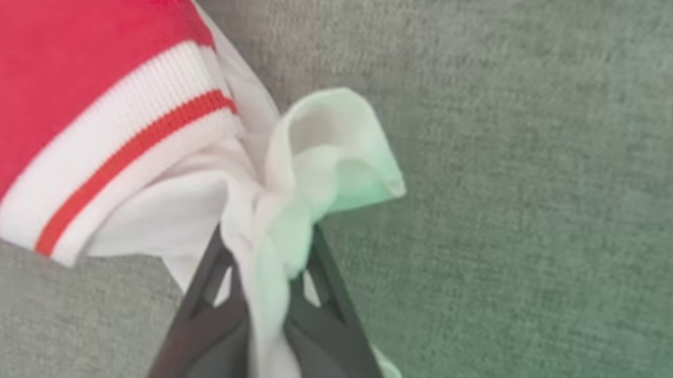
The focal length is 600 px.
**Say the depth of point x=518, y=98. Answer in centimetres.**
10.9 cm.

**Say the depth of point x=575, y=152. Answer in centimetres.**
10.8 cm.

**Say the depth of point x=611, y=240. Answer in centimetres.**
10.9 cm.

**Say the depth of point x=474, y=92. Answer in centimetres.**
11.1 cm.

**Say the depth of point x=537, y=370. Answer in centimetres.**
11.5 cm.

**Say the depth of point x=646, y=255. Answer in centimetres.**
10.8 cm.

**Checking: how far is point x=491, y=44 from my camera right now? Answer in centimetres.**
11.0 cm.

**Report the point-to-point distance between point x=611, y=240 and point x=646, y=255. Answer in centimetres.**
0.6 cm.

